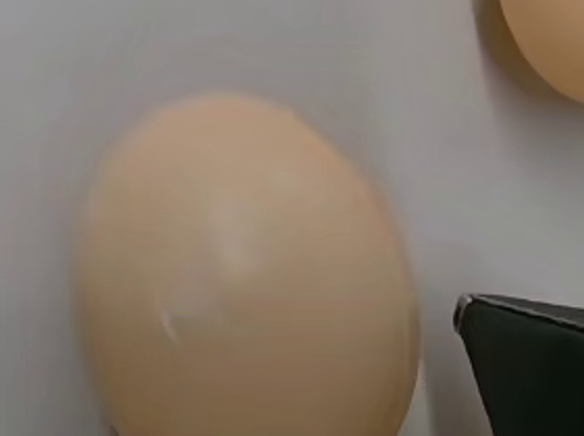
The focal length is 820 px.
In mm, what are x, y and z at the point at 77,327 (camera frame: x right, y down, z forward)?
(-28, 14, 103)

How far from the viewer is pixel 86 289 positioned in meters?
0.09

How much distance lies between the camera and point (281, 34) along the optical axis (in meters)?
0.12

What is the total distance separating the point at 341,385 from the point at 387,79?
54 millimetres

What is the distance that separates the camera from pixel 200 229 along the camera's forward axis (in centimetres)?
8.4

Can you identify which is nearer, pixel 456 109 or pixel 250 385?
pixel 250 385

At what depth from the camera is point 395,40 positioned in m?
0.12

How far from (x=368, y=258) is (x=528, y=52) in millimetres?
46

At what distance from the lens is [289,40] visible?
0.390 ft

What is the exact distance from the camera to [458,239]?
0.12 metres

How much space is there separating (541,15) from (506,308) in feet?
0.14

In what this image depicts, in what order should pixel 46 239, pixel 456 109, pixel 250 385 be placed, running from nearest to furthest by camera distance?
pixel 250 385 → pixel 46 239 → pixel 456 109

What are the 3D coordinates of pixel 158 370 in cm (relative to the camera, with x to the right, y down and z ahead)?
(-1.4, 1.6, 8.3)

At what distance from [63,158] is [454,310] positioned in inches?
2.29

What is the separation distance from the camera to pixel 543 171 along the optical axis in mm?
131

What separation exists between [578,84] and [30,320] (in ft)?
0.26

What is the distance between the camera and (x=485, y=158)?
0.419 feet

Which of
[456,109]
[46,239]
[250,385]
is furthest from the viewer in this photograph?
[456,109]

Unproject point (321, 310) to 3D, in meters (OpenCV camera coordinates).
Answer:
(0.003, 0.009, 0.085)

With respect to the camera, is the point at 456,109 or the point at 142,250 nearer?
the point at 142,250

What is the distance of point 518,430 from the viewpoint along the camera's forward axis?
0.09 metres

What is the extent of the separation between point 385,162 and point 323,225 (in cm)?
3.5
